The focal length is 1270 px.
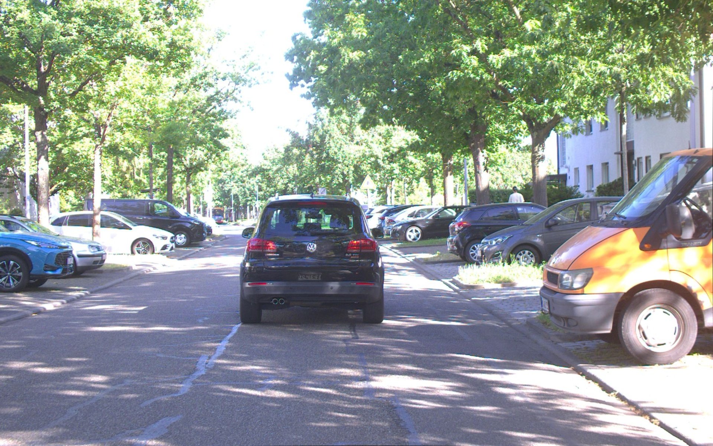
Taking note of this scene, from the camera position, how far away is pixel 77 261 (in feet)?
81.0

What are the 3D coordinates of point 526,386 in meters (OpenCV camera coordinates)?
(1.48, 1.43, 10.94)

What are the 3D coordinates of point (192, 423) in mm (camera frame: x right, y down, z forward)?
(-1131, 1427, 8905)

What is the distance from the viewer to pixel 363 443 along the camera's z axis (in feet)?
27.0

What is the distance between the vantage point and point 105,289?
2541 cm

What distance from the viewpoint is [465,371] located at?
38.9ft

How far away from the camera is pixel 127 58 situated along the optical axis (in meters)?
32.5

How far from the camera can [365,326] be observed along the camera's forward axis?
1604cm

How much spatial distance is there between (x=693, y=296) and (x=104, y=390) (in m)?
5.48

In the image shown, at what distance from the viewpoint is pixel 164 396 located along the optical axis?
10219 millimetres

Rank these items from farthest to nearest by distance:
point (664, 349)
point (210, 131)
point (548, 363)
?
point (210, 131), point (548, 363), point (664, 349)

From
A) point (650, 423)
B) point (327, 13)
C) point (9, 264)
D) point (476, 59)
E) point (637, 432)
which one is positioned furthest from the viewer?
point (327, 13)

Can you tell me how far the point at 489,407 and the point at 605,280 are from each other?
8.36 feet

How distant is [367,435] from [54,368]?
507cm

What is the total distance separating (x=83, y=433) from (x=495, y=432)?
2.79m

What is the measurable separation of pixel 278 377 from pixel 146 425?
2561mm

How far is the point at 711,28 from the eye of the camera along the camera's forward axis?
14.7m

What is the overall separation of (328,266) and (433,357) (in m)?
2.74

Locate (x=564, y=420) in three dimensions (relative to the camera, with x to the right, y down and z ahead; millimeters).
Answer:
(1505, 1431, 9106)

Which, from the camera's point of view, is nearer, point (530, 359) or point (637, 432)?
point (637, 432)

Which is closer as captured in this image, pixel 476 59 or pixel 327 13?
pixel 476 59

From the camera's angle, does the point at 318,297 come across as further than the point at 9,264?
No

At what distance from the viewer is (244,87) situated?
62998mm
